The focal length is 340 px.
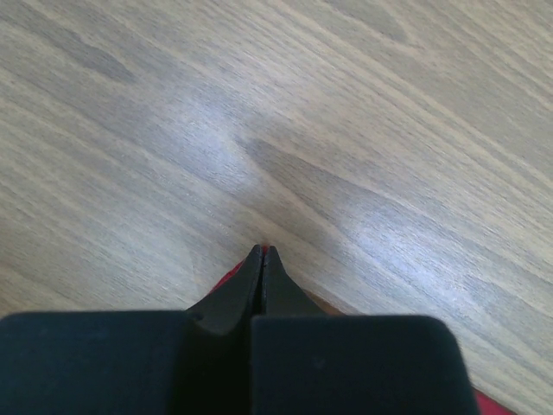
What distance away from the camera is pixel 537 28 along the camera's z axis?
138 mm

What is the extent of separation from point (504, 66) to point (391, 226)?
0.08 metres

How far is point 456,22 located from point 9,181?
8.04 inches

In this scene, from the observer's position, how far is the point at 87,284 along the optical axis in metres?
0.16

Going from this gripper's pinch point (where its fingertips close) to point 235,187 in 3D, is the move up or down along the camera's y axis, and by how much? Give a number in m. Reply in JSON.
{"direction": "up", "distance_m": 0.029}

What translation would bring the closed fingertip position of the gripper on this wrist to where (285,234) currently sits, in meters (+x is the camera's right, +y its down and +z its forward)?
(0.009, -0.008, 0.003)

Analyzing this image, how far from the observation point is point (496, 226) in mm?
151

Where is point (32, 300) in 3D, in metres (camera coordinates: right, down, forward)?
(-0.116, 0.042, 0.158)

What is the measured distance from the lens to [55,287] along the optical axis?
0.16 metres

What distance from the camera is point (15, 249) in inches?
6.06

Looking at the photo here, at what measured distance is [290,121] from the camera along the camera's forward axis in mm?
144

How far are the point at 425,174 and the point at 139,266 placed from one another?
0.14 meters

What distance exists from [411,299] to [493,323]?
1.65 inches

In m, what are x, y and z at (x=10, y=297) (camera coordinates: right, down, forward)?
(-0.126, 0.041, 0.158)

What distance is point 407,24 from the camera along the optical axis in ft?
0.45

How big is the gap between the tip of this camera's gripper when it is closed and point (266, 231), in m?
0.01

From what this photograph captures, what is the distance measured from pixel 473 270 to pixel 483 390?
62 millimetres

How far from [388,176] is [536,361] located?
117 millimetres

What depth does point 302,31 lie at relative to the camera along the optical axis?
5.46 inches

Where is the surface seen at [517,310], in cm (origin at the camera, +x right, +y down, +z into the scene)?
(11.2, 4.7, 15.7)

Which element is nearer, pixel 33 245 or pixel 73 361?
pixel 73 361

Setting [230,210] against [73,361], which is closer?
[73,361]

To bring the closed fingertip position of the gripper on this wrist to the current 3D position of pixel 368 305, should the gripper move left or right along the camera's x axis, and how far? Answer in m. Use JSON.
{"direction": "right", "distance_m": 0.048}

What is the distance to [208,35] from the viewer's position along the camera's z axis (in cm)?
13.9
